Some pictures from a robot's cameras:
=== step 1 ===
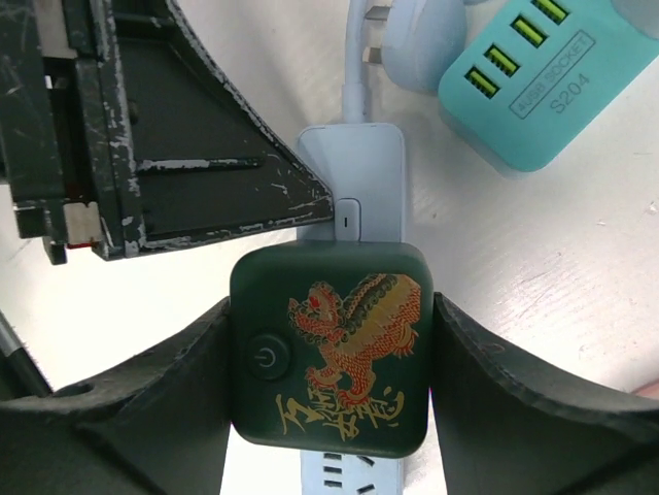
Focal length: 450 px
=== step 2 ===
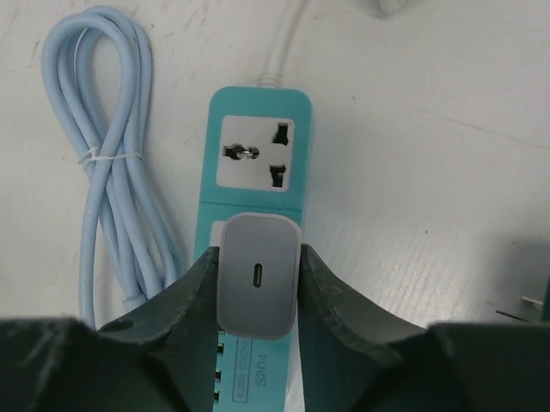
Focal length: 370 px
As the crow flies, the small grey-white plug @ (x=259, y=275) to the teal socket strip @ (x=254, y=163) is 2.4 in.
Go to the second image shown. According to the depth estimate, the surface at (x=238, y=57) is 8.0 in from the camera.
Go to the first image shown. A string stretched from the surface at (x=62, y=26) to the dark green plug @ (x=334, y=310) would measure 3.5 in.
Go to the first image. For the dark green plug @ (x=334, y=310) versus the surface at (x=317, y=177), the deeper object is the surface at (x=317, y=177).
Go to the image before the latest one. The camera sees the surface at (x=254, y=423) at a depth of 4.7 in.
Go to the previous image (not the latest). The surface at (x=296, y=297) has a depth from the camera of 4.5 in.
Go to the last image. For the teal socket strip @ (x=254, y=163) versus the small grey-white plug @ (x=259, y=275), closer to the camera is the small grey-white plug.
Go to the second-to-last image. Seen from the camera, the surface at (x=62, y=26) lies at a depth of 3.9 in.
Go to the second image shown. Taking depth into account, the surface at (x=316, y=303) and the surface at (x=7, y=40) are 10.4 in apart.
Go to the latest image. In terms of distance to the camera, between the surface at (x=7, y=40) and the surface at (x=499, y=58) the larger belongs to the surface at (x=7, y=40).
